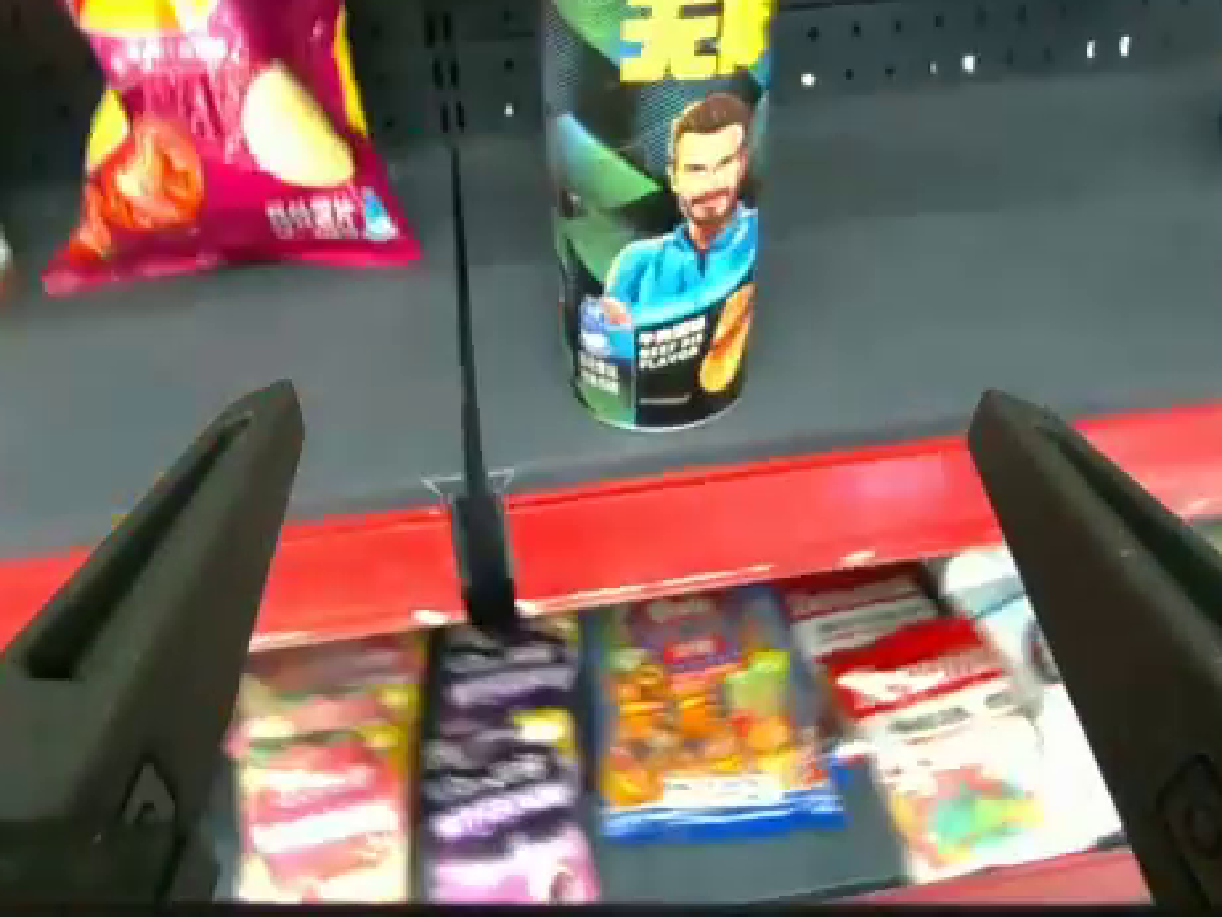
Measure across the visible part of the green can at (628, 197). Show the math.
Real size ≈ 5.7 cm
Edge pixels: (557, 197), (756, 197)
Size in the image = 756 − 557 = 199 px
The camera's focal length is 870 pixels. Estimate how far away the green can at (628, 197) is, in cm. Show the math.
Depth = focal length × real size ÷ size in the image = 870 × 5.7 ÷ 199 = 24.9 cm
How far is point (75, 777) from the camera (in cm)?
6.8
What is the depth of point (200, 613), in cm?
9.2
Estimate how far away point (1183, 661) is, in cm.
7.8
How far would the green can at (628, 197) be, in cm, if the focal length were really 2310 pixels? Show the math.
Depth = focal length × real size ÷ size in the image = 2310 × 5.7 ÷ 199 = 66.2 cm
